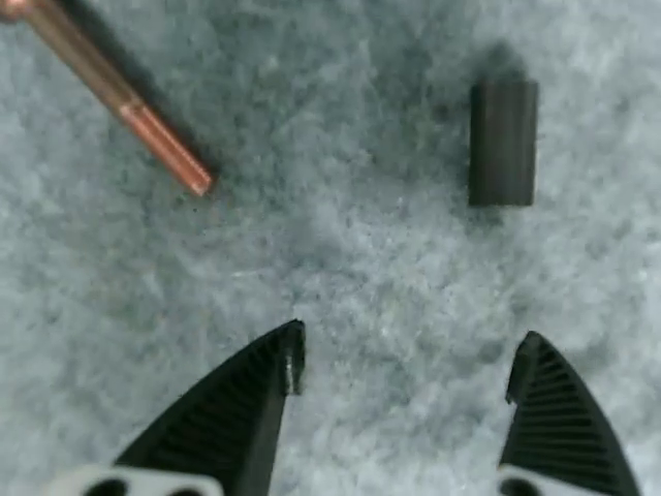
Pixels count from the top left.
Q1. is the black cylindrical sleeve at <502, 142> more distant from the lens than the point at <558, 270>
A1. no

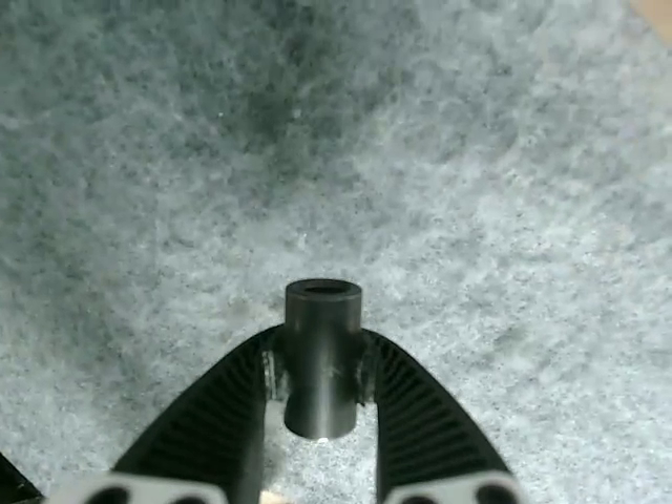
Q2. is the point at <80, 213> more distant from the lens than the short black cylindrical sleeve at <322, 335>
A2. yes

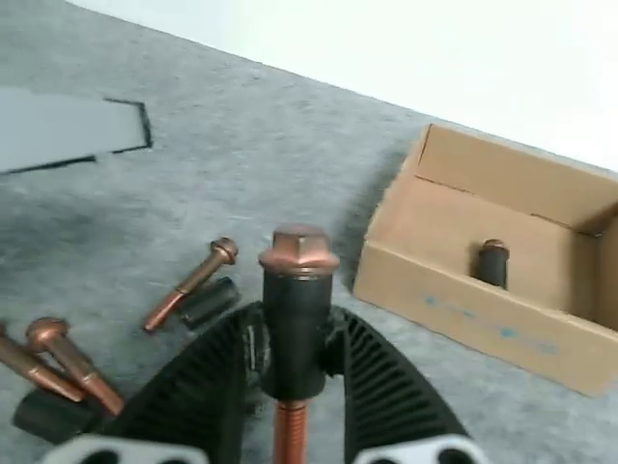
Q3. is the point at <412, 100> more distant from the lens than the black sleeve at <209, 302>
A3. yes

